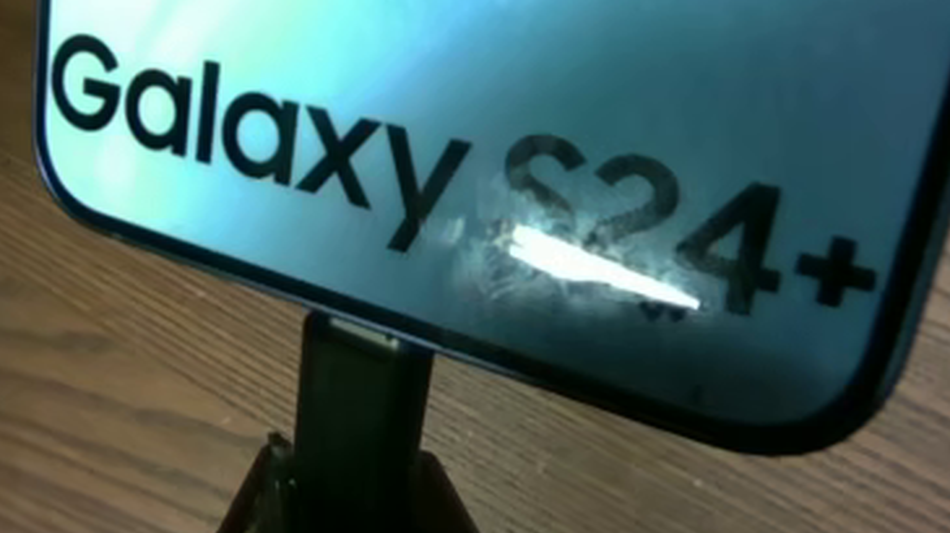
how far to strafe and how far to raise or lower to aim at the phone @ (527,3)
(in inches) 0.4 right / 2.3 up
